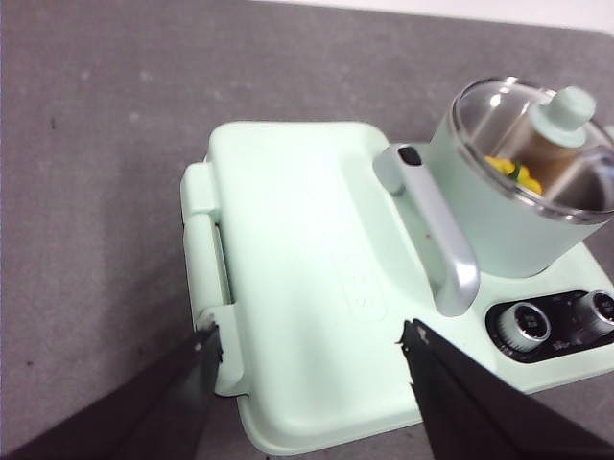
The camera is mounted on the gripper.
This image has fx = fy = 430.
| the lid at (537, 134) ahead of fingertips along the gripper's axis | 0.243 metres. |
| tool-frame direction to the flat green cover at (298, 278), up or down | Down. |
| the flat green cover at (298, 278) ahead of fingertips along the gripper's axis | 0.157 metres. |
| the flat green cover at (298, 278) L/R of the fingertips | Left. |
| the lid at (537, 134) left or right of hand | Right. |
